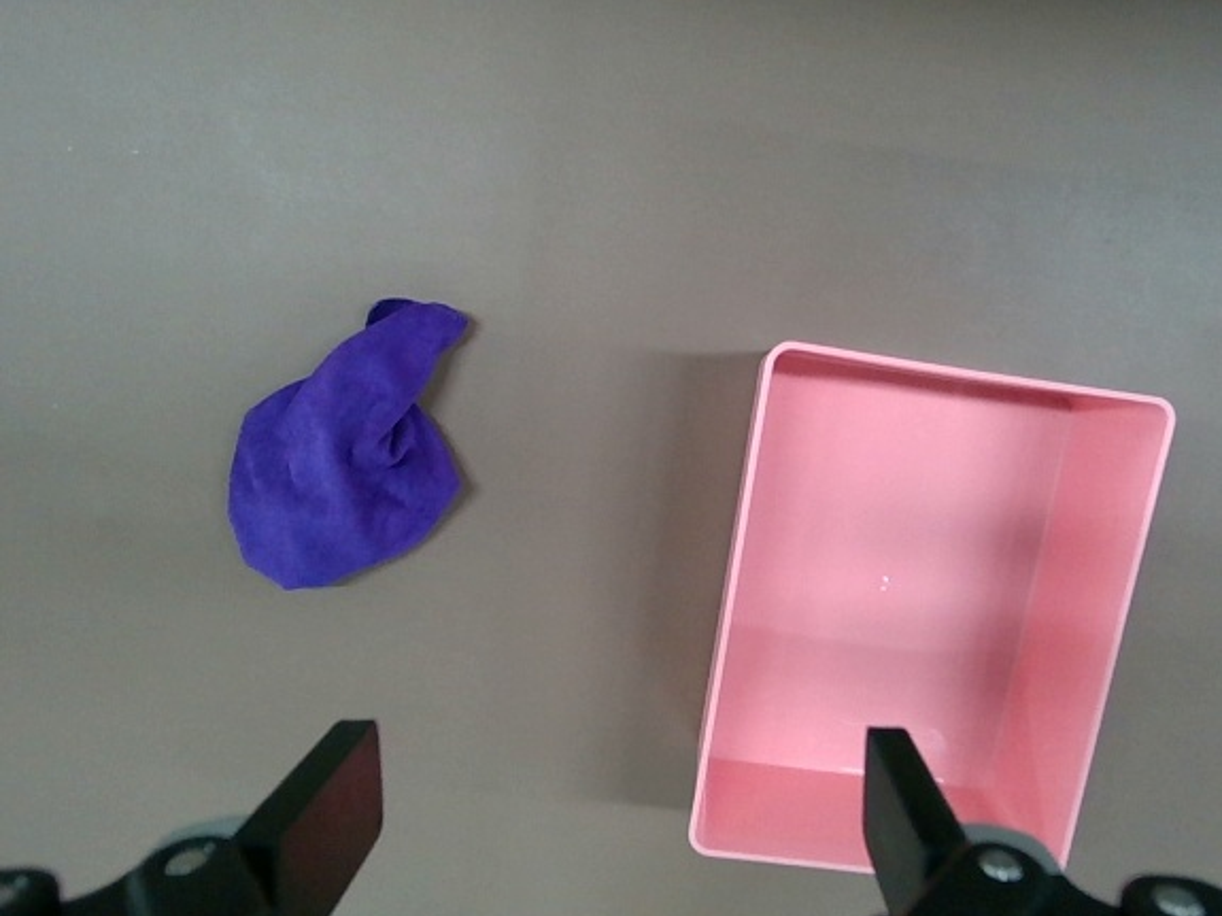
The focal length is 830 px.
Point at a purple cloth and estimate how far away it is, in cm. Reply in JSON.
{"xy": [345, 458], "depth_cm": 52.7}
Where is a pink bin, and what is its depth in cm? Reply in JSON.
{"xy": [723, 632], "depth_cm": 51.5}
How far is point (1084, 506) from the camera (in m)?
0.540
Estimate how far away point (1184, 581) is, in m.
0.593
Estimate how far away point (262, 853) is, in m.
0.112
